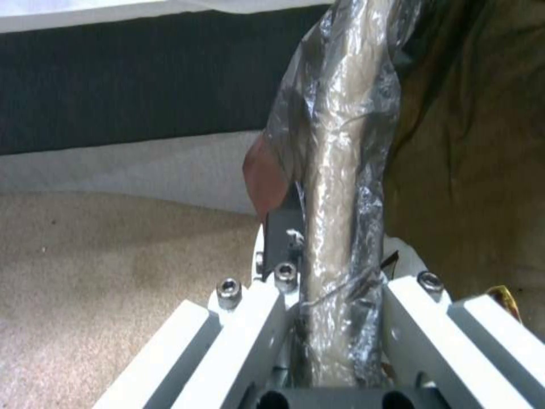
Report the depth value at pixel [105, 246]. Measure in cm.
Roughly 51.5 centimetres

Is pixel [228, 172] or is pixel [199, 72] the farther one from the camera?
Pixel [228, 172]

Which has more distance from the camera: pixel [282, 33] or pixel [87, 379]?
Pixel [87, 379]

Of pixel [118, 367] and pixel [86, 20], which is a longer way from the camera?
Pixel [118, 367]

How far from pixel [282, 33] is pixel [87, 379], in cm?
Roughly 46.9 centimetres

